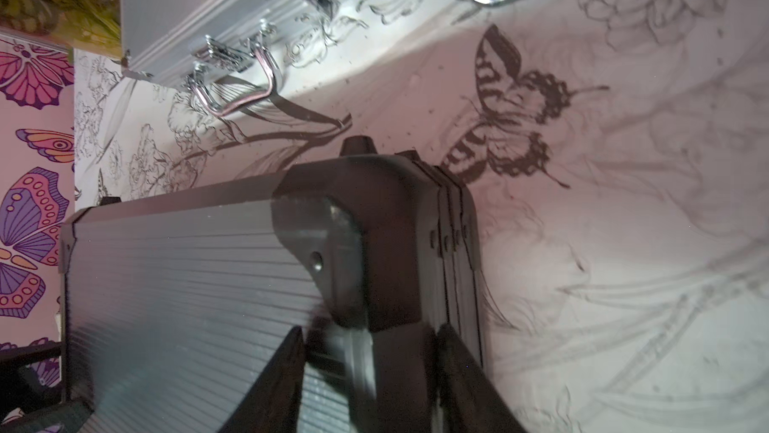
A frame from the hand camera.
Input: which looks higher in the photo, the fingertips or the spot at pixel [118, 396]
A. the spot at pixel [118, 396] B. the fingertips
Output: B. the fingertips
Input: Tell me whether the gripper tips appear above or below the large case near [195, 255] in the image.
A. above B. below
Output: B. below
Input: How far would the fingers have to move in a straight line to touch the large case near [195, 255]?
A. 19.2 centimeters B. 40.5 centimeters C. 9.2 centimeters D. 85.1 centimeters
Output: C. 9.2 centimeters
